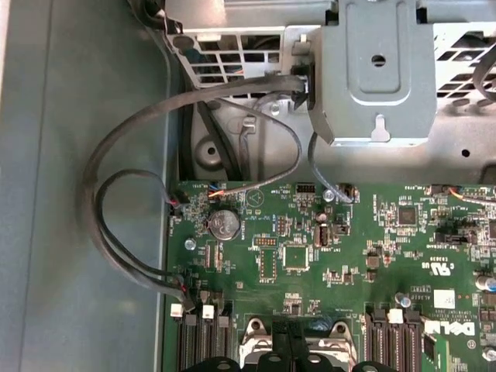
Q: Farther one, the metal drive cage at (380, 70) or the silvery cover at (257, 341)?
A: the silvery cover
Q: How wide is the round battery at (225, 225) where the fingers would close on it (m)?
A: 0.022 m
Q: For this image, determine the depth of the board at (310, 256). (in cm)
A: 20.7 cm
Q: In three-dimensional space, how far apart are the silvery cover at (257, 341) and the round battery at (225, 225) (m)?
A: 0.078 m
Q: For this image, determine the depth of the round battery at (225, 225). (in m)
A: 0.207 m
